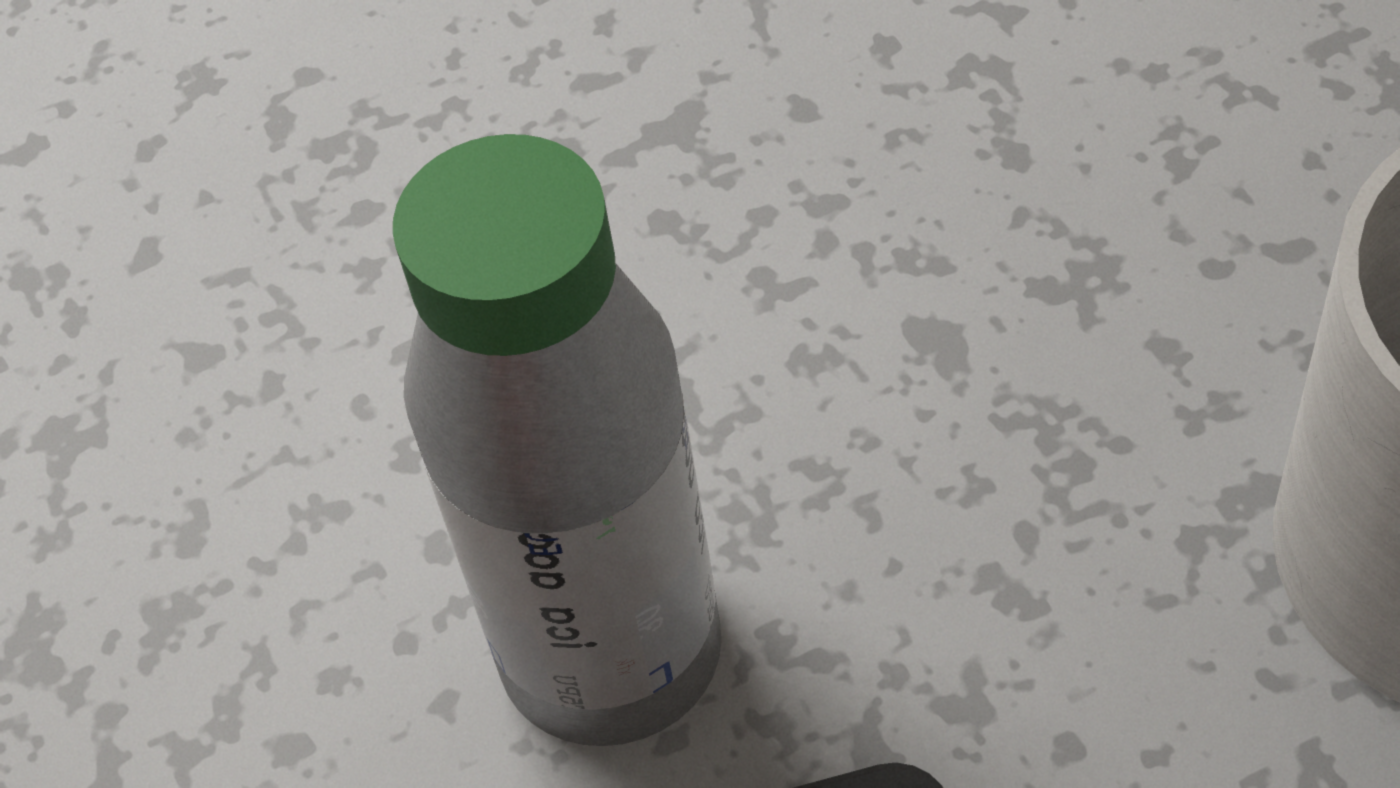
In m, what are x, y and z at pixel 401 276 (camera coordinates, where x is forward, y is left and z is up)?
(0.459, 0.064, 0.025)

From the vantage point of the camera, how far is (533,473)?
31.9 cm

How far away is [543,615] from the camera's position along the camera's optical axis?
352 mm

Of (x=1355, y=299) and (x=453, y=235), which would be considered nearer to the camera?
(x=453, y=235)

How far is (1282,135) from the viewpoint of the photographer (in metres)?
0.46

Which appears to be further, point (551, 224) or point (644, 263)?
point (644, 263)

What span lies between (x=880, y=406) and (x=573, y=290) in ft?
0.47

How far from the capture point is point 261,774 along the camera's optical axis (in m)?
0.40

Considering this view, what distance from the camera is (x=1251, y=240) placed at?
17.50 inches

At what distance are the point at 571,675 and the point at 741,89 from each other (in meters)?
0.16

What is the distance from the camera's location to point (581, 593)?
1.135 ft

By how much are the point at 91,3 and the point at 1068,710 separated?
290 mm

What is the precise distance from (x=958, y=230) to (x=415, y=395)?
0.17 m

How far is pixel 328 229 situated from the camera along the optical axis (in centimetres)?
46.8

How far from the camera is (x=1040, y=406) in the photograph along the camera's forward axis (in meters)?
0.43

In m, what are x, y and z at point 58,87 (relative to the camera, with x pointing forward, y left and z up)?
(0.500, 0.149, 0.071)
